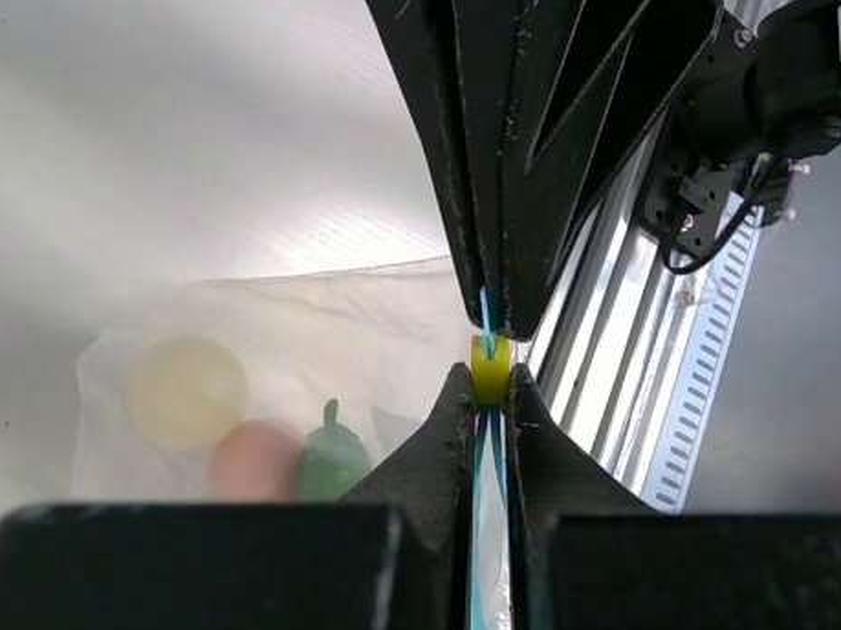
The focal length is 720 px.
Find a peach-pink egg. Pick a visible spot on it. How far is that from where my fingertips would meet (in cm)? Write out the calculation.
Where the fingertips would meet: pixel (492, 380), depth ≈ 14.9 cm
Peach-pink egg: pixel (257, 458), depth ≈ 36.6 cm
Forward = object depth - fingertip depth = 36.6 - 14.9 = 21.7 cm
Right of the fingertips ≈ -12.3 cm
Down from the fingertips ≈ 6.6 cm
Straight-line distance = √(forward² + right² + down²) = √(21.7² + (-12.3)² + 6.6²) = 25.8 cm
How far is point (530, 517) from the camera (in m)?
0.075
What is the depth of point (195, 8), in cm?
37.0
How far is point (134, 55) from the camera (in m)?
0.354
